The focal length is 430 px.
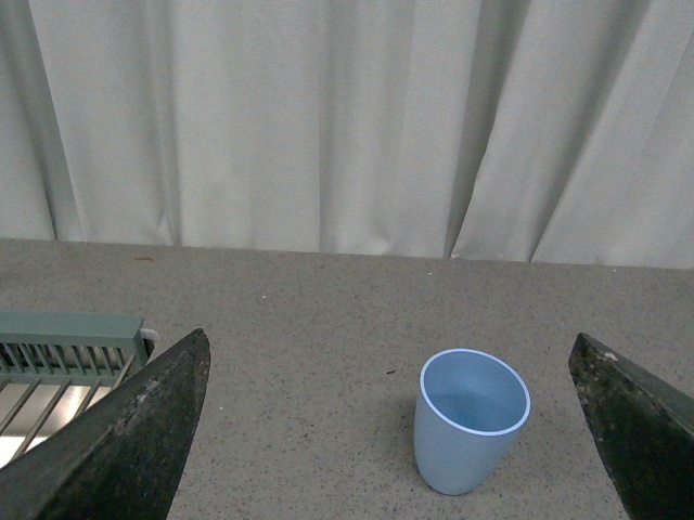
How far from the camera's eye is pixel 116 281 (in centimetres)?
56.8

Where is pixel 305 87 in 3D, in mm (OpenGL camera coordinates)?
(-50, 216, -520)

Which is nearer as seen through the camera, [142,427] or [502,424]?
[142,427]

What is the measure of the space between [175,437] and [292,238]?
1.846 ft

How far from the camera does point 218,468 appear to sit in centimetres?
35.9

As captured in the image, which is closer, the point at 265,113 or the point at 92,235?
the point at 265,113

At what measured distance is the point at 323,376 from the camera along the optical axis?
0.45 metres

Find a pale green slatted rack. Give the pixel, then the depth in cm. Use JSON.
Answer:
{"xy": [64, 348], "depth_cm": 45.8}

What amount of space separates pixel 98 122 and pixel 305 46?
0.28m

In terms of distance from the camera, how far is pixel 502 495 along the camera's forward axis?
0.36 m

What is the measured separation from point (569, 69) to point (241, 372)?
1.679ft

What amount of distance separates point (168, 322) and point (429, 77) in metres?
0.42

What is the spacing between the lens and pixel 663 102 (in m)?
0.52

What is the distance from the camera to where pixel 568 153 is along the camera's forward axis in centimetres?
56.6

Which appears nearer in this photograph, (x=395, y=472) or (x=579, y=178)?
(x=395, y=472)

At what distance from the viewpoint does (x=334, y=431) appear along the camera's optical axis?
15.58 inches

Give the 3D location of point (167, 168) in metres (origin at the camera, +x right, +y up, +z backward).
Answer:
(-0.248, 0.136, -0.598)

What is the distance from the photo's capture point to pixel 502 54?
0.51m
